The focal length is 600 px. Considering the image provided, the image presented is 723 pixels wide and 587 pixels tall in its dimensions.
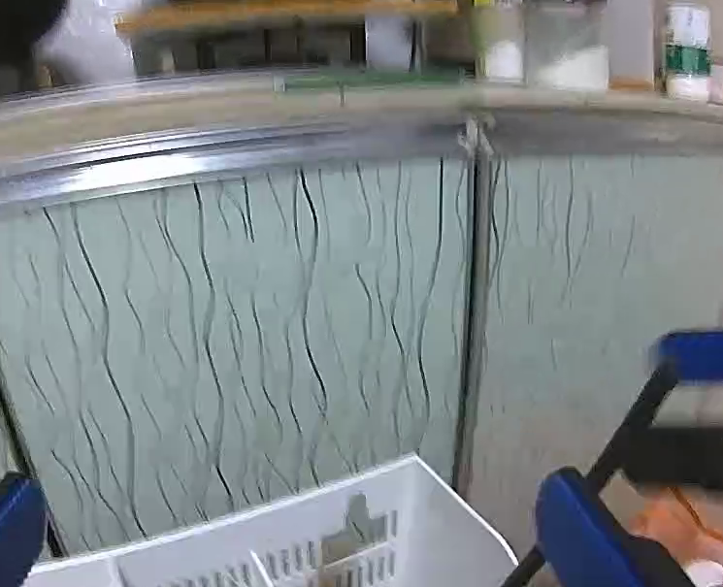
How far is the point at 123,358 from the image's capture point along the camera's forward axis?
483mm

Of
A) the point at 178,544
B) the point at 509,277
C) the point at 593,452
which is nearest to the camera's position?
the point at 178,544

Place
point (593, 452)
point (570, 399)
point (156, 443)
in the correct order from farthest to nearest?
point (593, 452) → point (570, 399) → point (156, 443)

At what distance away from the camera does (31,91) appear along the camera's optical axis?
2.136 ft

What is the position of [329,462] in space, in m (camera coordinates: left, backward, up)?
(0.031, -0.592, -0.172)

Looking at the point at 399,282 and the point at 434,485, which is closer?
the point at 434,485

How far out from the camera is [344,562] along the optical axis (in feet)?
0.832

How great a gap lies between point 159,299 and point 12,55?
0.419m

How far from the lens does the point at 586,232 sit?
0.585 meters

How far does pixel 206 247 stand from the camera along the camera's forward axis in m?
0.477

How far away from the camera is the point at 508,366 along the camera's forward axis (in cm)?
60.7

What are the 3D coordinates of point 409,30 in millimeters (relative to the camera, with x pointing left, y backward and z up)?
(-95, -999, 470)

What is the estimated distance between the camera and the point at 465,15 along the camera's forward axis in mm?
695

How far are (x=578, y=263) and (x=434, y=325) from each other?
0.557ft

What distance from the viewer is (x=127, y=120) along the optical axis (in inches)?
16.78

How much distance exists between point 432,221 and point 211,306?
210 millimetres

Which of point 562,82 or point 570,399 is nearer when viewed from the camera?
point 562,82

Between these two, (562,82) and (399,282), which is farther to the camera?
(562,82)

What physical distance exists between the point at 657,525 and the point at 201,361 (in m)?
0.622

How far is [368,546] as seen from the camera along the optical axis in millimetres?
258

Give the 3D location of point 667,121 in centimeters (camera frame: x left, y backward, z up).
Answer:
(-34.5, -58.6, 19.1)

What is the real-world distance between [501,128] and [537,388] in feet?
0.932

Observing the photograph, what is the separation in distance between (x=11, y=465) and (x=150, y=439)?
0.465ft
